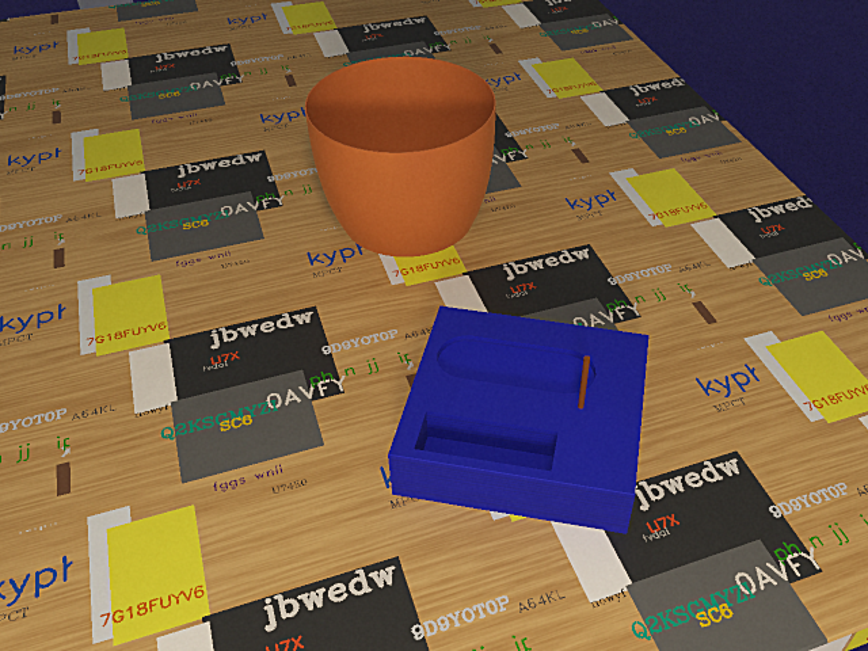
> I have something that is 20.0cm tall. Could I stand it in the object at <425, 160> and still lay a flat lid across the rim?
no
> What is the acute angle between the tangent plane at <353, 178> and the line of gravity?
approx. 2°
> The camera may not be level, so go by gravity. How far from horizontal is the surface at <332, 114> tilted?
approx. 87°
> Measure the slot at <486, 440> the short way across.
approx. 3.2cm
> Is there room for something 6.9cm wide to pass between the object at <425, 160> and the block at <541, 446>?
yes
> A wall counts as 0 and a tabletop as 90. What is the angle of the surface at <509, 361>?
approx. 90°
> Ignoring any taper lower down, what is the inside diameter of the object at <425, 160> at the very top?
approx. 15.5cm
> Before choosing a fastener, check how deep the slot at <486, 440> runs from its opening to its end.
approx. 2.6cm
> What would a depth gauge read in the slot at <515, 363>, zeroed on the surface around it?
approx. 0.6cm
